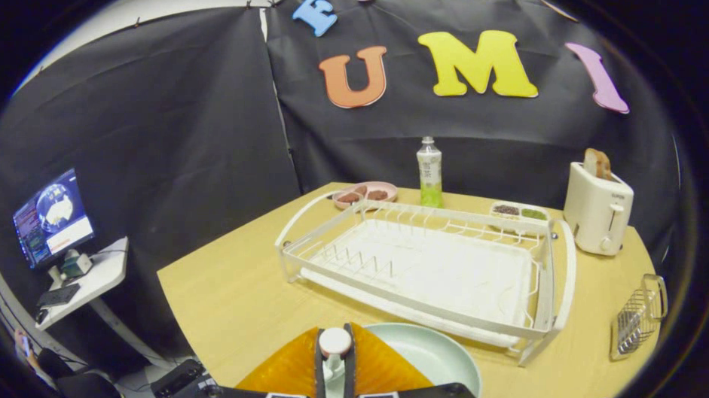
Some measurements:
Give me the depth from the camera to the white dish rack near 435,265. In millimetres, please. 393 millimetres
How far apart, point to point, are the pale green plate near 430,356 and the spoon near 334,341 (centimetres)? 19.0 centimetres
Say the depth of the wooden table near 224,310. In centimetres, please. 31.6 centimetres
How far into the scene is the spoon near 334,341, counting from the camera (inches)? 3.9 inches
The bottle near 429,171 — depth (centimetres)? 59.2 centimetres
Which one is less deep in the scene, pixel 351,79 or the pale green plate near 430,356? the pale green plate near 430,356
